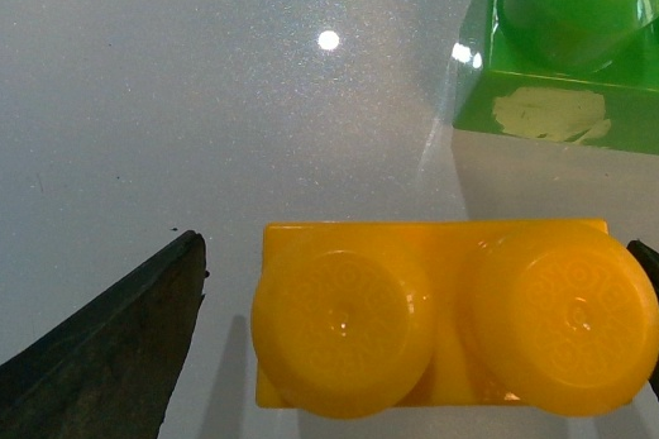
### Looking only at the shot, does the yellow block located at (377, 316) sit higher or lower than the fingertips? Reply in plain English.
The yellow block located at (377, 316) is lower in the shot.

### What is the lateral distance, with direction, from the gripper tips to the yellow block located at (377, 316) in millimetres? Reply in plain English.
Taken left-right from the claw, the yellow block is located 7 millimetres to the left.

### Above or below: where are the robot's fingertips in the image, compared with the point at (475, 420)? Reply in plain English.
The robot's fingertips appear above the point at (475, 420) in the image.

